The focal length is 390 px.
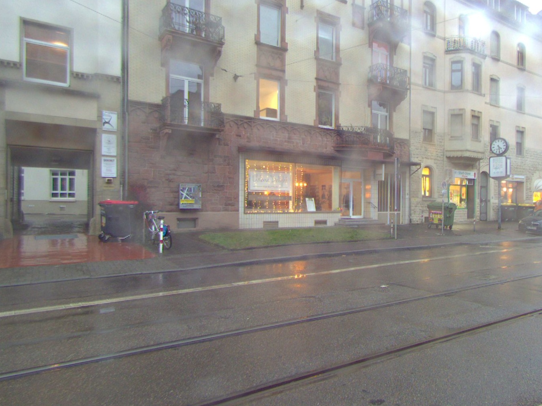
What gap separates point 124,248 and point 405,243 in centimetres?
925

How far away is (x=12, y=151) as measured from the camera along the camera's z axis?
60.6 ft

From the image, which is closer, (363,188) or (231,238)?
(231,238)

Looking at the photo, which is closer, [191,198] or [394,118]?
[191,198]

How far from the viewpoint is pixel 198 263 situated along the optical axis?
9771mm

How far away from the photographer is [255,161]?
19.6 m

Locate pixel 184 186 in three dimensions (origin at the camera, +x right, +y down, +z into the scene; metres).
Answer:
(-3.57, -0.65, 16.88)

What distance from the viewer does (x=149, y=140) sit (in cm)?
1646

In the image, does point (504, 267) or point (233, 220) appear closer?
point (504, 267)

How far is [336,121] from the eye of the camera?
69.5 ft

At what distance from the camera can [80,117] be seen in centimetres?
1513

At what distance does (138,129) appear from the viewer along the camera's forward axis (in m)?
16.3

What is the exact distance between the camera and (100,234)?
13.3m

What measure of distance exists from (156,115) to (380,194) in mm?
13317

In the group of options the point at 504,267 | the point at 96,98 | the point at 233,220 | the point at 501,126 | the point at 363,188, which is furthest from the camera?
the point at 501,126

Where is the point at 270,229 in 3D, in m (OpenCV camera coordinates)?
(0.00, 0.99, 15.41)

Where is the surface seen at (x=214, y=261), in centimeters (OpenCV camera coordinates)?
(-140, 140, 1012)

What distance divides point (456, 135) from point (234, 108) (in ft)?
51.2

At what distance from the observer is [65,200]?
35826 mm

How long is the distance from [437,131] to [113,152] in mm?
19764

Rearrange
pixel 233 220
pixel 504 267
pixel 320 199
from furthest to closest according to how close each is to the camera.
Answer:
1. pixel 320 199
2. pixel 233 220
3. pixel 504 267

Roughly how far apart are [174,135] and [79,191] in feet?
74.3

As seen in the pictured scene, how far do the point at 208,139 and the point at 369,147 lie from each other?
29.2 ft
